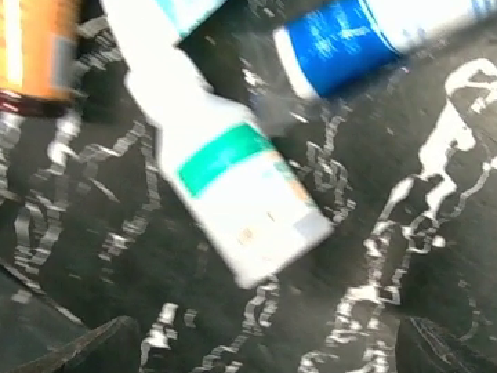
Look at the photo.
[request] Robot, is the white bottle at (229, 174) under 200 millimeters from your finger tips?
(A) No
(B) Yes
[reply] (B)
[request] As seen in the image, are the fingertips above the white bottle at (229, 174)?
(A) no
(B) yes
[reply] (A)
